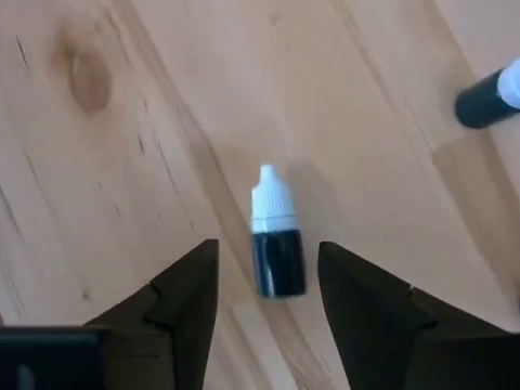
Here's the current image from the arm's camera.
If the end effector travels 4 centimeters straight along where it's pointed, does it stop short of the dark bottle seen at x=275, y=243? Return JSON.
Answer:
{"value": false}
